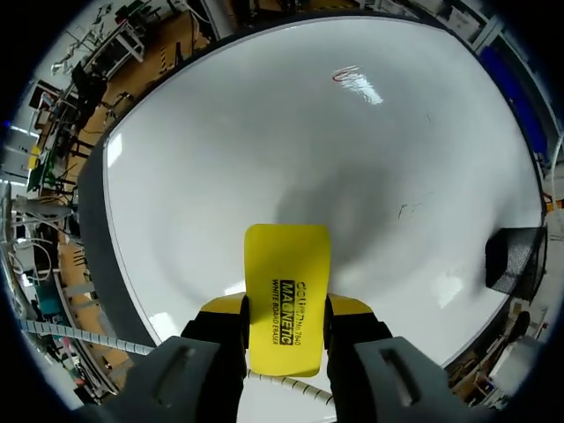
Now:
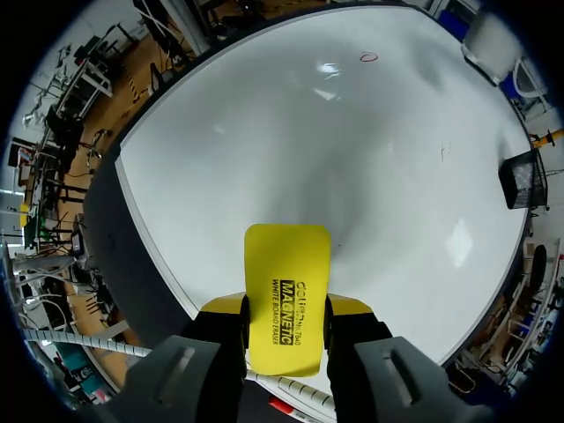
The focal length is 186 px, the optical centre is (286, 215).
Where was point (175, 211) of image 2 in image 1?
[129, 209]
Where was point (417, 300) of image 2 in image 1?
hidden
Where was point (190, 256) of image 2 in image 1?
[133, 248]
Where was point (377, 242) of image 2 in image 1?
hidden
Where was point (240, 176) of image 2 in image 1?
[171, 195]
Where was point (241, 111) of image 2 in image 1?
[188, 131]
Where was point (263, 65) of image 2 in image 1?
[225, 80]
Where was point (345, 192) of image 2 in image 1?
hidden
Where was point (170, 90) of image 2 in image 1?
[152, 93]
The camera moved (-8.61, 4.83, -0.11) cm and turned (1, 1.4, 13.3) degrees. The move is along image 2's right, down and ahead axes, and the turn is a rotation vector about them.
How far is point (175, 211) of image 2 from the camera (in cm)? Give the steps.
Same point in image 1: (129, 209)
Lens distortion: too large to triangulate
Depth by eye ≈ 17.5 cm
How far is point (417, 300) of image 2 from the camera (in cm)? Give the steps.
Same point in image 1: hidden, so can't triangulate
Depth by eye ≈ 14.9 cm
